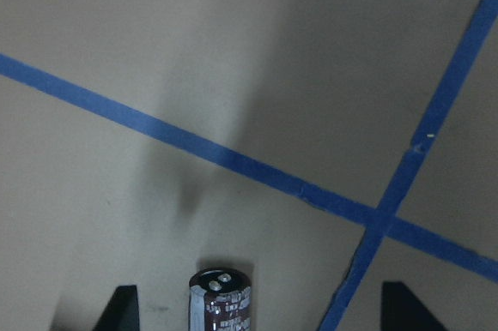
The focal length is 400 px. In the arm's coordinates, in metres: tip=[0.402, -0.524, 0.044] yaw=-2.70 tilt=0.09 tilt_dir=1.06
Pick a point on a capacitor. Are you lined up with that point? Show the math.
Capacitor: pixel (221, 313)
Going straight down, the gripper lands at: (256, 248)
Offset right in the image ~ -0.016 m
Offset up in the image ~ -0.019 m
Image right, in the arm's axes = (cos(yaw), sin(yaw)) = (cos(-2.70), sin(-2.70)) = (-0.904, -0.427)
Image up, in the arm's axes = (-sin(yaw), cos(yaw)) = (0.427, -0.904)
Move = offset right * image right + offset up * image up = -0.016 * (-0.904, -0.427) + (-0.019) * (0.427, -0.904) = (0.006, 0.024) m
Goal = tip + move = (0.402, -0.524) + (0.006, 0.024) = (0.408, -0.500) m
Length of the move = sqrt(0.006**2 + 0.024**2) = 0.025 m
Lined up (within 0.02 m)? 0.025 >= 0.02, so no
